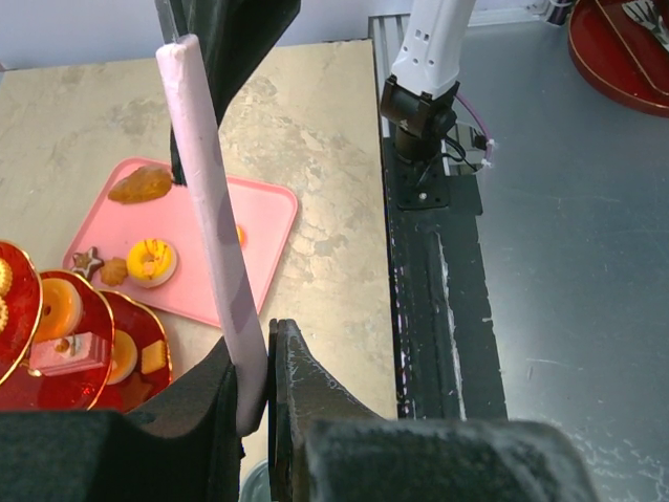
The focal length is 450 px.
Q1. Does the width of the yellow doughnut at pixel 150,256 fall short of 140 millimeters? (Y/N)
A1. Y

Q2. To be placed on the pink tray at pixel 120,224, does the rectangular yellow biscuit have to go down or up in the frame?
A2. Up

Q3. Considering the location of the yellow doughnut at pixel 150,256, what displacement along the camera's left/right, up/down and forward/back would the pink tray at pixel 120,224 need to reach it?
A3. Right by 64 millimeters / down by 47 millimeters / back by 58 millimeters

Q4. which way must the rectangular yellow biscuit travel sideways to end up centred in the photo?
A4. Right

